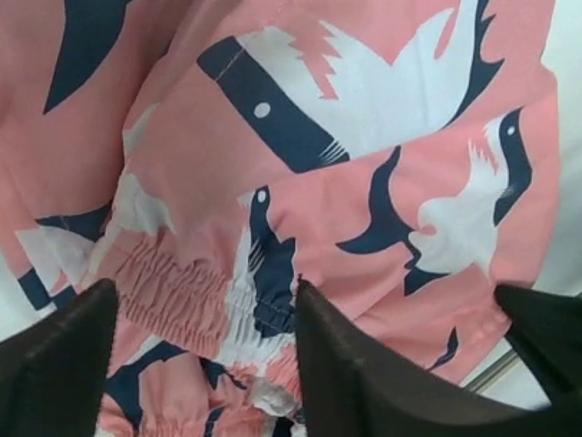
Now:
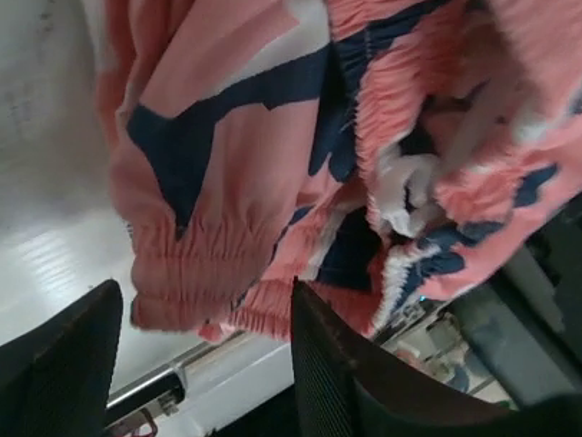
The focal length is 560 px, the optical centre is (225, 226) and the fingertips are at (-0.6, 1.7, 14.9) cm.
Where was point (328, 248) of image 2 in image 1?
[272, 434]
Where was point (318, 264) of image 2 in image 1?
out of view
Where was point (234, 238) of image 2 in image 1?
[167, 434]
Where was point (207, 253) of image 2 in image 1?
out of view
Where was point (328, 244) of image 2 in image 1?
[271, 431]
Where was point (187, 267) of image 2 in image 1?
out of view
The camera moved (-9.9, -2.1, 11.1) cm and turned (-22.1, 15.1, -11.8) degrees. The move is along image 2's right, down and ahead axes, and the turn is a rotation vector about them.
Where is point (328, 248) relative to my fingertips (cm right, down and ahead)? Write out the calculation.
In image 1: (272, 434)
Lens distortion: small
With the camera's turn undone = (272, 434) rotated by (22.1, -15.1, 11.8) degrees = (104, 201)
Disparity in x = 104 - 328 = -224 px
Pixels from centre = 104 - 225 = -121 px
Depth = (focal length × move right - pixels from centre × move ahead) / disparity = (560 × (-9.9) - (-121) × 11.1) / (-224) = (-5544 - (-1343.1)) / (-224) = -4200.9 / (-224) = 18.8 cm
Right of the camera = (x - centre x) × depth / focal length = (328 - 225) × 18.8 / 560 = 3.5 cm
Down from the camera = (y - centre y) × depth / focal length = (248 - 226) × 18.8 / 560 = 0.7 cm
Offset = (right, down, depth) - fingertips = (3.5, 0.7, 18.8) - (-0.6, 1.7, 14.9) = (4.1, -1.0, 3.9) cm
Between the fingers? no
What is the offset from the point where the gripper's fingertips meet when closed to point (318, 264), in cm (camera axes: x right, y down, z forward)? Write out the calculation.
In image 1: out of view, so can't triangulate
Estimated depth ≈ 19.5 cm
Right of the camera = (x - centre x) × depth / focal length = (318 - 225) × 19.5 / 560 = 3.2 cm
Down from the camera = (y - centre y) × depth / focal length = (264 - 226) × 19.5 / 560 = 1.3 cm
Offset = (right, down, depth) - fingertips = (3.2, 1.3, 19.5) - (-0.6, 1.7, 14.9) = (3.8, -0.4, 4.6) cm
Between the fingers? no
